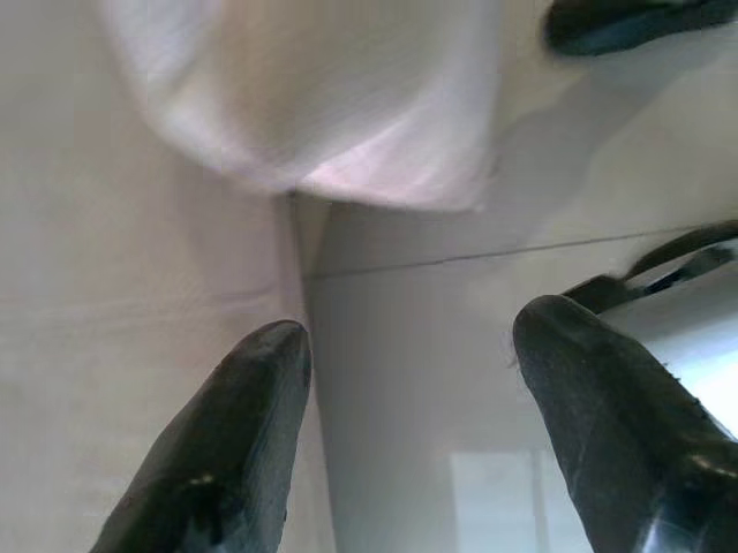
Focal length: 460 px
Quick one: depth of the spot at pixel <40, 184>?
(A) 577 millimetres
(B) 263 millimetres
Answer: (B) 263 millimetres
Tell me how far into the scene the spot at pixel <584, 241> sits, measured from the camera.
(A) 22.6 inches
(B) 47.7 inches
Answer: (A) 22.6 inches
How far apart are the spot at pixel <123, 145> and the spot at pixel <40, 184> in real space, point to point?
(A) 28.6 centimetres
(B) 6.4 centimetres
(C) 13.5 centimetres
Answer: (B) 6.4 centimetres
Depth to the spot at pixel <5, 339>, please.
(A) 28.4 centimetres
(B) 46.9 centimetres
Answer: (A) 28.4 centimetres
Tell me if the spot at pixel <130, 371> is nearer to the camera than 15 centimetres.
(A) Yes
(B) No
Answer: (B) No
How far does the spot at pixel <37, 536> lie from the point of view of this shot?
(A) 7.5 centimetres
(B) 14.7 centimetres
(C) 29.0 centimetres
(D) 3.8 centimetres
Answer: (C) 29.0 centimetres
